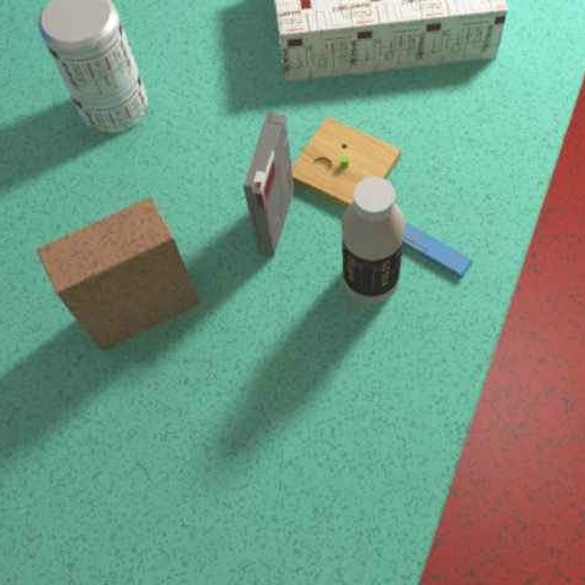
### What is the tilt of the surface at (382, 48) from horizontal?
90 deg

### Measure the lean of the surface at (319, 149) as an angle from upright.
90 deg

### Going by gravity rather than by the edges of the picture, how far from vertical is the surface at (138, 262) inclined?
1 deg

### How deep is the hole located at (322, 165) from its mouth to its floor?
4 mm

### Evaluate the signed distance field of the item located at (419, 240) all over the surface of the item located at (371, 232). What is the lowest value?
19 mm

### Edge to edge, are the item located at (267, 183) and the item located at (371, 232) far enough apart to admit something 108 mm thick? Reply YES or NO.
NO

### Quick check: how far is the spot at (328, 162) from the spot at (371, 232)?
173 mm

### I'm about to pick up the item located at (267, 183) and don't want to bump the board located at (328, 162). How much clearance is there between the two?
5 mm

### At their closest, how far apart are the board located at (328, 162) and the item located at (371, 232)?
38 mm

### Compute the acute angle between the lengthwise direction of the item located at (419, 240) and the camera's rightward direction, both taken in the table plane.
36 deg

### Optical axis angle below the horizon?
64 deg

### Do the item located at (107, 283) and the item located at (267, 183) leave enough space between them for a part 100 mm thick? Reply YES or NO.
NO

